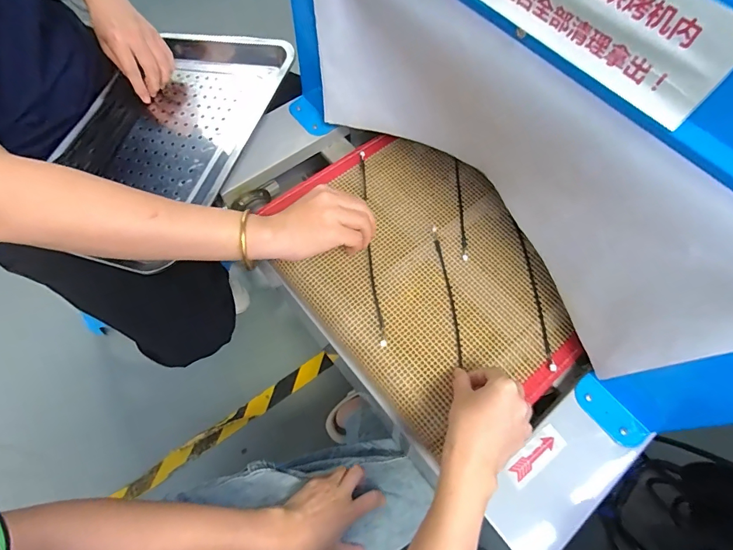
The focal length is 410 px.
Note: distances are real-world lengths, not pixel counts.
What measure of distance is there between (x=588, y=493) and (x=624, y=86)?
0.363 metres

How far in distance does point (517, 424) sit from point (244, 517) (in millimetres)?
287

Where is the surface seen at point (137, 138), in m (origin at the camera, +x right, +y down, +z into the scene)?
(-0.335, -0.199, 0.594)

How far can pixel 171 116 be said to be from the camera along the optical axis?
0.604m

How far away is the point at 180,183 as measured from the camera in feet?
1.760

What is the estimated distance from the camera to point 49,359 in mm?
1739

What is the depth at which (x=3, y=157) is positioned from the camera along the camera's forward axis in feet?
1.138

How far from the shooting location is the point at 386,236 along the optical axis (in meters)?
0.520

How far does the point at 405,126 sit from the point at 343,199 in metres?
0.153

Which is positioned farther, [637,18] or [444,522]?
[444,522]

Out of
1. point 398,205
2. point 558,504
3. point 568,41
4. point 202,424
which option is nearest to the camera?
point 568,41

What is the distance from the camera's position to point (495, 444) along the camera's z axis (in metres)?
0.336

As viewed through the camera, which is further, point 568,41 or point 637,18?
point 568,41

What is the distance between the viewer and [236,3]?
1839 millimetres

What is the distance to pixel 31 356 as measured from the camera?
1.720 meters

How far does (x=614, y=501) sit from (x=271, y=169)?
1.050m

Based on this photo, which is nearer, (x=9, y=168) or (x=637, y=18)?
(x=637, y=18)

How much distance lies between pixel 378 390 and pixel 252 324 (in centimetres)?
74.0

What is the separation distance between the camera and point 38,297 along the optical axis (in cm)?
174.4

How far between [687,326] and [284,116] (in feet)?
1.779

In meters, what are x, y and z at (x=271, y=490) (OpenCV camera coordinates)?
(-0.113, 0.256, 0.484)

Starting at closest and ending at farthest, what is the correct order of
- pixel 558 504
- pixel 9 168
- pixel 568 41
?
pixel 568 41 < pixel 9 168 < pixel 558 504

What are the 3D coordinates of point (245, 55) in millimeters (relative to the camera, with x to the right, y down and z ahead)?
(-181, -331, 611)
